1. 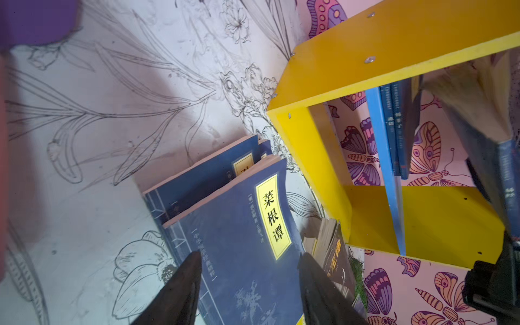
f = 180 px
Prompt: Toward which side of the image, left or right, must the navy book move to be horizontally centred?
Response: left

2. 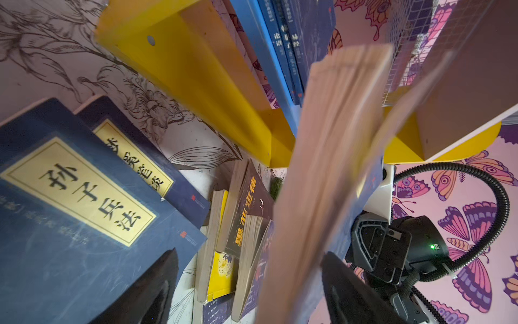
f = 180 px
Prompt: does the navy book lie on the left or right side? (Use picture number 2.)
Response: left

